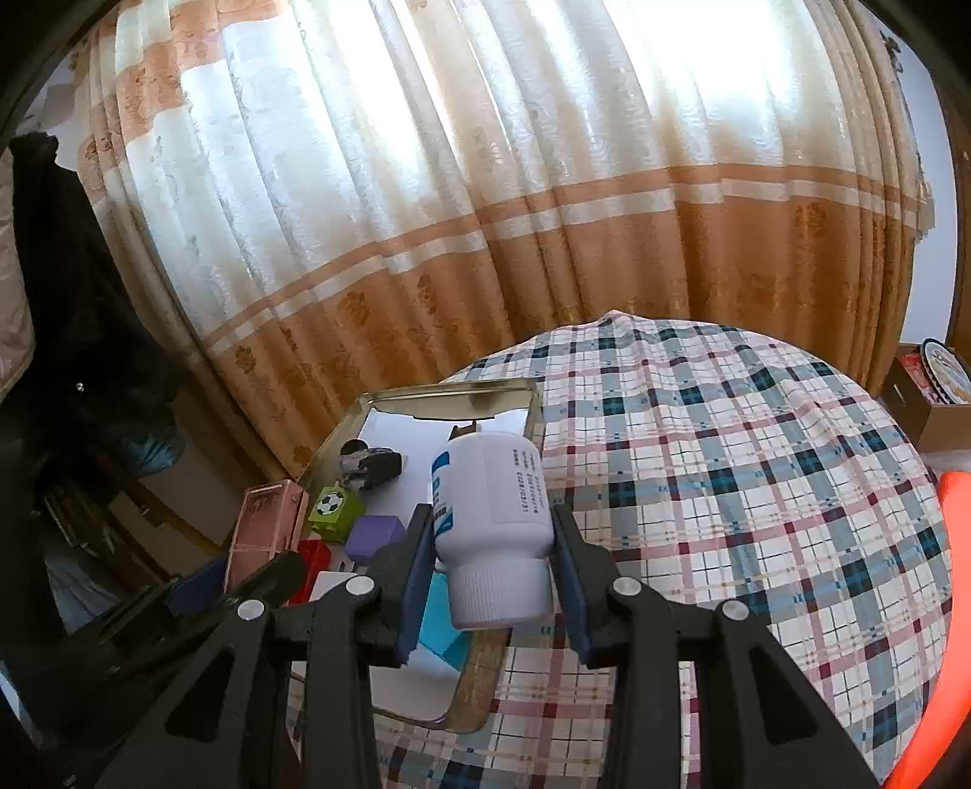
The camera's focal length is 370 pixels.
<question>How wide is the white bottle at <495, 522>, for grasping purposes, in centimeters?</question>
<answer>3.3</answer>
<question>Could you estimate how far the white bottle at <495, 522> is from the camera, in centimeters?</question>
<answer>9.4</answer>
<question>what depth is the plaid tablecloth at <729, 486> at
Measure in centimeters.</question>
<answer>23.6</answer>
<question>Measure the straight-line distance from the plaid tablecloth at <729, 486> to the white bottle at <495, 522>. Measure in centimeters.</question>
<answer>23.0</answer>
